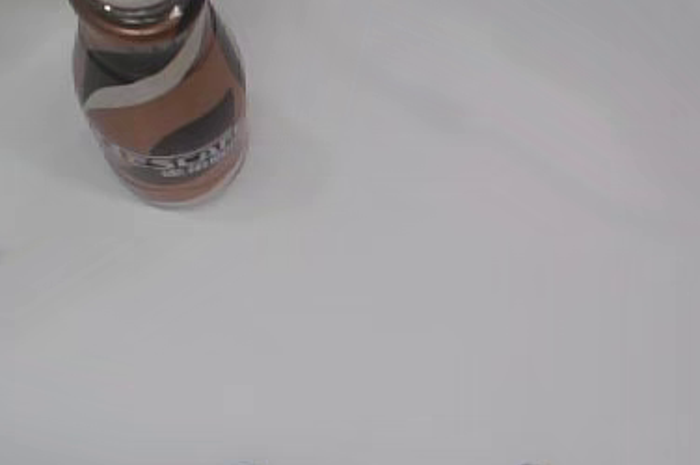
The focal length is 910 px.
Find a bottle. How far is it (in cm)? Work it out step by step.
Position in the image: (159, 69)
Edge pixels: (75, 48), (227, 32)
Span in the image = √((227 − 75)² + (48 − 32)²) = 153 px
Real span ≈ 4.7 cm
Distance from the camera = focal length × real span / span in the image = 910 × 4.7 / 153 = 28.0 cm
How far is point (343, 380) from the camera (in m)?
0.38
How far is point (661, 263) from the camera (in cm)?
40.6
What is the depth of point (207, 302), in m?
0.38
